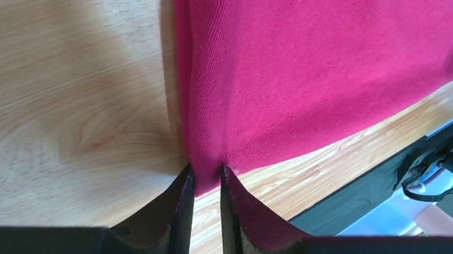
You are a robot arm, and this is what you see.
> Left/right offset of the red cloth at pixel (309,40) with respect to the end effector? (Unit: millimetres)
44 mm to the right
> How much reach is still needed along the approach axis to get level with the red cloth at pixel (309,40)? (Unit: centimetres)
approx. 3.4 cm
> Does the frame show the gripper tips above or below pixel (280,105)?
below
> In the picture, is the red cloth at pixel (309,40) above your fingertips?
yes
